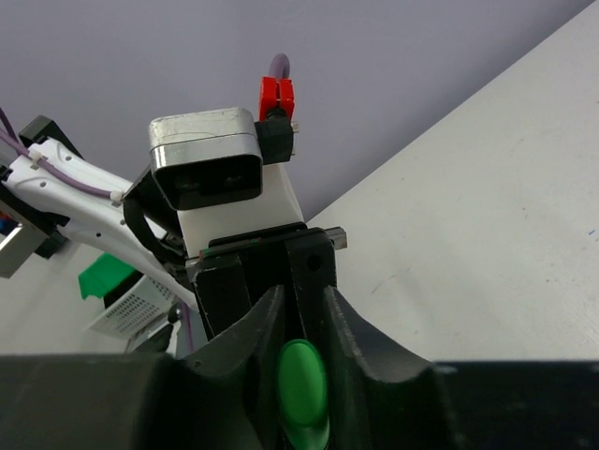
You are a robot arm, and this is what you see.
Question: What's the range from the camera to the spot at 444,237?
Answer: ~485 millimetres

Question: Tell me how far into the scene the spot at 446,301 sits, measured from the camera.
Answer: ~423 millimetres

Question: Measure the spot at 446,301 to the spot at 45,324, straight line.
Answer: ~1081 millimetres

Question: Camera distance of the spot at 351,231?
Answer: ~634 millimetres

Question: Which one is more in the foreground, the spot at 174,159 or the spot at 325,106?
Answer: the spot at 174,159

